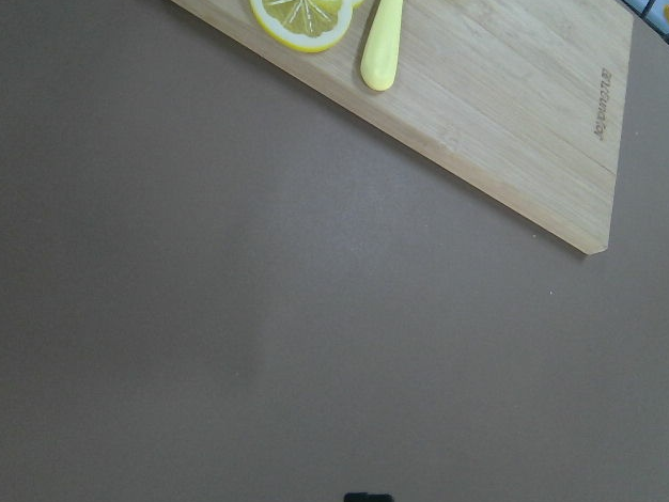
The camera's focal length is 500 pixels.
Compute the depth of point (356,99) in camera coordinates. Report lengths in inches. Tell me briefly. Roughly 11.6 in.
How much distance separates the camera from point (298,175)? Report lengths in inches. Tell me briefly. It's about 11.0 in away.
Point (204,322) vs point (498,82): is the first one farther from the camera? Return a boolean. False
Which one is closer to the lens, point (0,107) or point (585,328), in this image? Tell me briefly. Point (0,107), by the look of it.
How far does point (451,115) lie from the point of view of this shot? Report lengths in inches. Tell me briefly. 12.5 in or so.
how far apart point (0,107) and point (356,99)
Report lengths in inches. Tell me briefly. Looks like 7.1 in.
If I drew a straight line from point (204,322) to point (298,175), how long would it be? Report lengths in inches. Tell me briefly. Close to 3.8 in.
